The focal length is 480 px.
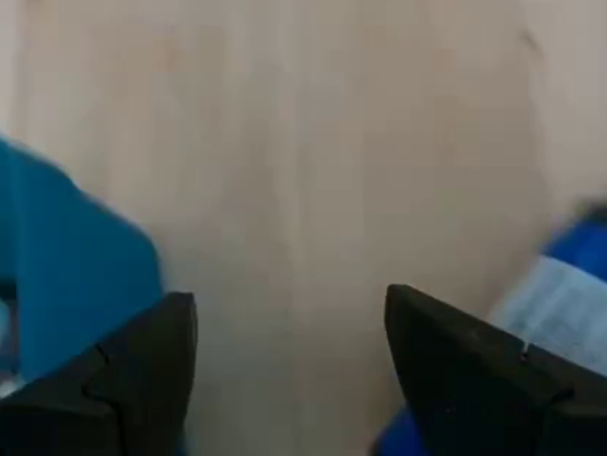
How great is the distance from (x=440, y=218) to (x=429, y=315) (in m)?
0.055

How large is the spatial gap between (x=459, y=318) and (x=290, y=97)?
0.098m

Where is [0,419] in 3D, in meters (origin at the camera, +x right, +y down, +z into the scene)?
(-0.022, 0.014, 0.032)

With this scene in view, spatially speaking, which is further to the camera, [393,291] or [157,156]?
[157,156]

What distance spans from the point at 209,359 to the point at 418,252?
0.235 ft

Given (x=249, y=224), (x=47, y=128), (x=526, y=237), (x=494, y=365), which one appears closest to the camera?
(x=494, y=365)

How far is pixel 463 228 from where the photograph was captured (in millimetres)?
138

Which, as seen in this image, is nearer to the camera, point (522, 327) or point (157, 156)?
point (522, 327)

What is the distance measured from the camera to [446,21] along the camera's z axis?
151mm

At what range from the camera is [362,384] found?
5.35 inches

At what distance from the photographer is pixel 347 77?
0.156 metres

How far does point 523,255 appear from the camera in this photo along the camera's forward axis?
0.132 meters

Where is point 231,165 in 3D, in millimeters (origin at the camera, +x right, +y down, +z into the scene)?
(-25, -21, 161)

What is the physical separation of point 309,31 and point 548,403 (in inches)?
5.42

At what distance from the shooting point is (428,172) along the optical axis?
143 millimetres

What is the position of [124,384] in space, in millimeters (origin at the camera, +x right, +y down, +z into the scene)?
(-23, 20, 59)

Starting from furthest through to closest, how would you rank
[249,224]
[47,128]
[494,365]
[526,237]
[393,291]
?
[47,128] > [249,224] > [526,237] > [393,291] > [494,365]

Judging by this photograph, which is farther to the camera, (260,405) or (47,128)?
(47,128)

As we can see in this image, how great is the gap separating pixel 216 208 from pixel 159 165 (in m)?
0.029

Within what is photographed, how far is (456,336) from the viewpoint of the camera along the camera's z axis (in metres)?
0.082

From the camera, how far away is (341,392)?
0.137 meters

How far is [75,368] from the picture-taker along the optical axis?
2.47 inches

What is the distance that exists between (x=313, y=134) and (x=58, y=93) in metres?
0.115
